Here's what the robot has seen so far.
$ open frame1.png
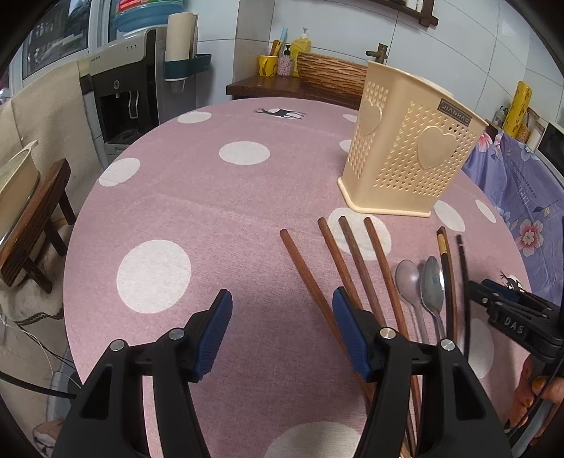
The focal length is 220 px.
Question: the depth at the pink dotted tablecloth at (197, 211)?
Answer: 20.0 cm.

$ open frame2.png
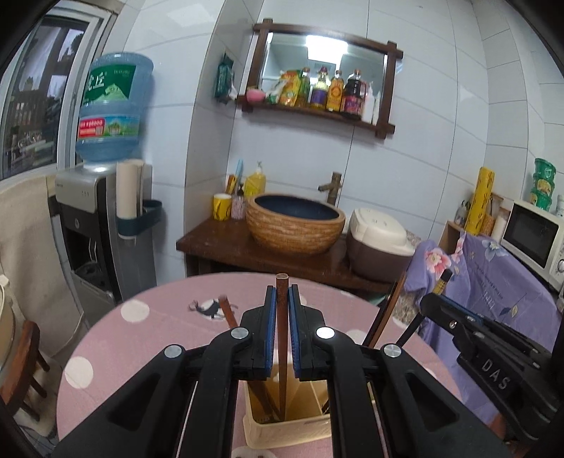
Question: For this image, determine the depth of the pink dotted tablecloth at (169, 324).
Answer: 37.4 cm.

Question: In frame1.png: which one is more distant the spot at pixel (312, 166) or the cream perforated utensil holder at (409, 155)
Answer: The spot at pixel (312, 166).

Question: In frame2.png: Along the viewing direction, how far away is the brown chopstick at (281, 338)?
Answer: 12.9 cm.

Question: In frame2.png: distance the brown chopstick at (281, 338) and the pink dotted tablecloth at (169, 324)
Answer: 35.6 cm.

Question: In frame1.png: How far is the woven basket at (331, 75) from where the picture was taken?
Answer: 55.1 cm.

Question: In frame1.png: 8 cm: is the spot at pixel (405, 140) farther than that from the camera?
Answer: Yes.

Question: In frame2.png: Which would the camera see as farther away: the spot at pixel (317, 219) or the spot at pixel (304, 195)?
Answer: The spot at pixel (304, 195).

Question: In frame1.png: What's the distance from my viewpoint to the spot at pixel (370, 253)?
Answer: 19.3 cm.

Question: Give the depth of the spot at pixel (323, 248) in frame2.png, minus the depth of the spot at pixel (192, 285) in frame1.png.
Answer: 60.6 cm.

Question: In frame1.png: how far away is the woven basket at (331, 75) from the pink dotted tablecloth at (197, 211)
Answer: 65.8 cm.

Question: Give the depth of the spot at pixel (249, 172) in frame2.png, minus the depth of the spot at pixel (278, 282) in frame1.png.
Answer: 89.3 cm.

